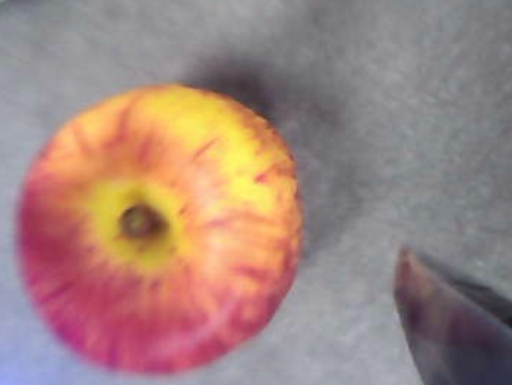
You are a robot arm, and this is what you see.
- Estimate the camera's range to the apple.
1. 10.0 in
2. 5.7 in
3. 17.5 in
- 2.
- Before I do anything, I need to know how wide the apple is.
1. 4.9 in
2. 2.5 in
- 2.
